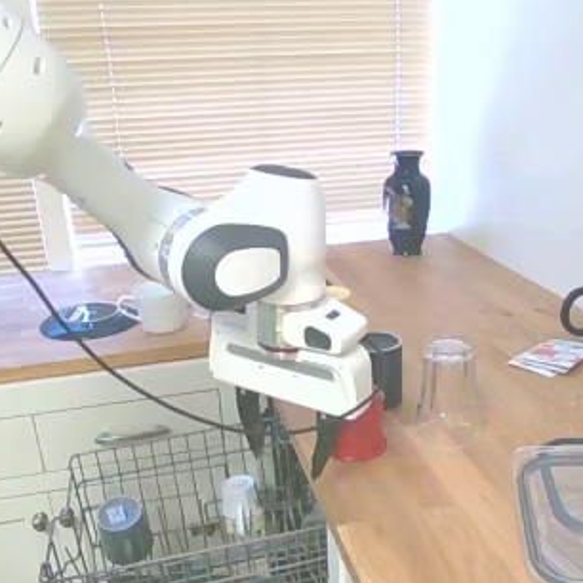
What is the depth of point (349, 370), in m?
0.763
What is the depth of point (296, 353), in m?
0.798
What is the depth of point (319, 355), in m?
0.771
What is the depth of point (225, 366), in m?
0.863
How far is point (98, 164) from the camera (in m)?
0.702
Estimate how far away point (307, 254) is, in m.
0.744
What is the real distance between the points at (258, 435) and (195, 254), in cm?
29.2
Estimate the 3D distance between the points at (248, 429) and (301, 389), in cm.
11.2
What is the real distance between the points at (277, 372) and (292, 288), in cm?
11.1
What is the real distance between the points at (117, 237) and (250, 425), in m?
0.271
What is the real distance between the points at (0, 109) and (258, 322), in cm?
33.2
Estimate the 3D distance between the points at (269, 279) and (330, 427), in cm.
20.4
